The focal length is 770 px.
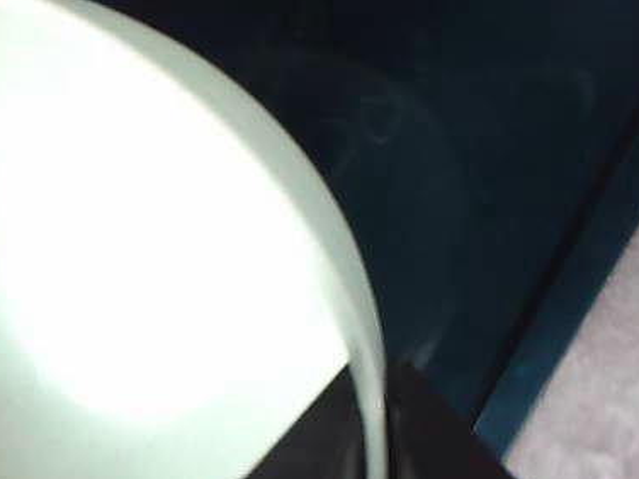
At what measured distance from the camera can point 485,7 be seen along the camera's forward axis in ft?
0.53

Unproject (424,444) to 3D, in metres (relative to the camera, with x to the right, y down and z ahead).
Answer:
(0.013, 0.025, 0.095)

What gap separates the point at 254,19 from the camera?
174mm

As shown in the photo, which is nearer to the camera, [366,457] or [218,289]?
[366,457]

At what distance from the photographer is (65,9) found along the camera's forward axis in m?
0.10

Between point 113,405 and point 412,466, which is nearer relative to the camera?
point 412,466

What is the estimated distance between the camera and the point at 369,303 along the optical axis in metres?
0.12

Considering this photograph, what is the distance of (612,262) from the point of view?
6.40 inches

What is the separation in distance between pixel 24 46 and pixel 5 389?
0.250ft

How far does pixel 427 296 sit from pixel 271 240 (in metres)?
0.05

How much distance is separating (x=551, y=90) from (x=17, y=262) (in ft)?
0.39

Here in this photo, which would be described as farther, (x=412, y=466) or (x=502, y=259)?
(x=502, y=259)

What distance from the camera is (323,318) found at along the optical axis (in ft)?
0.47

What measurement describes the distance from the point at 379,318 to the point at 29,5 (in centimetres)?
10.7

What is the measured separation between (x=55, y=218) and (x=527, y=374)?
0.346 feet

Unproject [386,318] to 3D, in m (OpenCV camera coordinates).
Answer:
(0.016, 0.018, 0.179)

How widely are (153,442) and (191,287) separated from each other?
1.37 inches

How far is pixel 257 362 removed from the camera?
157 mm

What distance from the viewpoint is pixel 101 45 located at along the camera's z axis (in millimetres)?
97

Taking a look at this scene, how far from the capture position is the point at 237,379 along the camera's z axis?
0.16 metres

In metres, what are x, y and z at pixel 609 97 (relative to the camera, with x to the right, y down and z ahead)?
(0.061, -0.030, 0.158)
